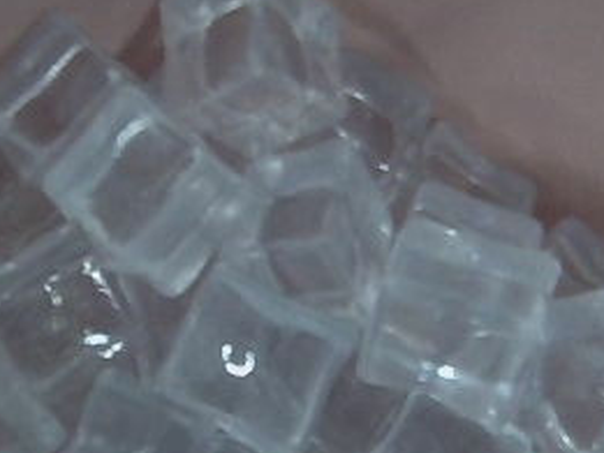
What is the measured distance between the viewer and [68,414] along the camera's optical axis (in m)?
0.161

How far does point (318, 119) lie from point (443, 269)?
0.031 meters

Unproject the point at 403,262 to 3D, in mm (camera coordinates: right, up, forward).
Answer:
(15, -6, 166)

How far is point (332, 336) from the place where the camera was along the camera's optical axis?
6.44 inches

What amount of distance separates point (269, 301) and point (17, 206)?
42 millimetres

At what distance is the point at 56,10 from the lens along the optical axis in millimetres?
163

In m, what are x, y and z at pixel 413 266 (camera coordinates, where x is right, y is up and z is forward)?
(0.017, -0.006, 0.165)

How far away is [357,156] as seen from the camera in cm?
17.7

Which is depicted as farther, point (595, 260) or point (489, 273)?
point (595, 260)

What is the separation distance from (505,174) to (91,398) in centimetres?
8.6

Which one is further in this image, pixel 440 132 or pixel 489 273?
pixel 440 132

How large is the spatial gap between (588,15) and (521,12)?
0.010 meters

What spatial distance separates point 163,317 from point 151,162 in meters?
0.024

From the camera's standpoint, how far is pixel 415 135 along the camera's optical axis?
7.48 inches

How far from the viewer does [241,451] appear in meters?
0.161

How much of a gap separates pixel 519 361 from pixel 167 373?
0.052 meters

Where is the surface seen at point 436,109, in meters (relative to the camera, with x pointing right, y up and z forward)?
(0.023, 0.020, 0.194)

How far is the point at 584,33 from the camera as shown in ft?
0.548

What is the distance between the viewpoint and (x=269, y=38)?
0.170 m

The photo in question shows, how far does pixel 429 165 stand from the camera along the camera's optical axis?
0.623 ft
